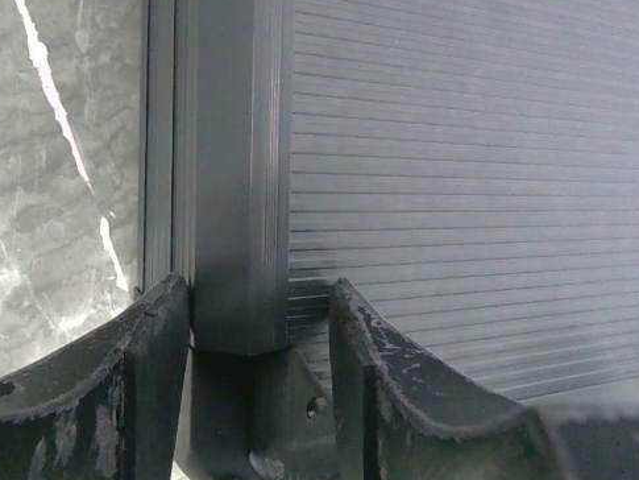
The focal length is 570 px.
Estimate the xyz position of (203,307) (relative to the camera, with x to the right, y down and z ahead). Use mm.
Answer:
(-29, 17, 139)

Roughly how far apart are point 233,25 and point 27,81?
0.341 ft

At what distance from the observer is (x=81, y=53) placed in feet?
0.663

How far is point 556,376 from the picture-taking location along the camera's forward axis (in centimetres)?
19.6

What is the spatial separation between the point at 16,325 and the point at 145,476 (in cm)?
13.2

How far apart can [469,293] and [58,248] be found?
0.480 feet

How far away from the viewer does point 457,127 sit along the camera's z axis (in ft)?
0.548

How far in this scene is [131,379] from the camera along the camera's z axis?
0.291ft

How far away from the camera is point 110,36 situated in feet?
0.677

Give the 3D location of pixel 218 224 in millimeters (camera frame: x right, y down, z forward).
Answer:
(-25, -4, 138)

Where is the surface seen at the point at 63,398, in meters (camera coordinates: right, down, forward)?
(-0.031, 0.020, 0.068)

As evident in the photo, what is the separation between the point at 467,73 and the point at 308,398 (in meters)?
0.102

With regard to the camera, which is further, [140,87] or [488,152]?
[140,87]

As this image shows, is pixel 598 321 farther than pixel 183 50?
Yes

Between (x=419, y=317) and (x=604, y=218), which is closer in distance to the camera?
(x=419, y=317)

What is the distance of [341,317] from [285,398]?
40 mm

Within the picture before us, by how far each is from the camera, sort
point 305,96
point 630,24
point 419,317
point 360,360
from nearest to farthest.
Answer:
point 360,360 → point 305,96 → point 419,317 → point 630,24

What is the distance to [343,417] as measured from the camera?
116mm

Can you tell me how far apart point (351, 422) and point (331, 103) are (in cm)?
8.0

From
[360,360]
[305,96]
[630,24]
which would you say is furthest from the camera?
[630,24]

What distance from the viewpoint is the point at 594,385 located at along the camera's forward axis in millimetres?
206

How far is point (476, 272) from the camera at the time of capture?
0.574 feet

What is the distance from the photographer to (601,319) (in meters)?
0.204
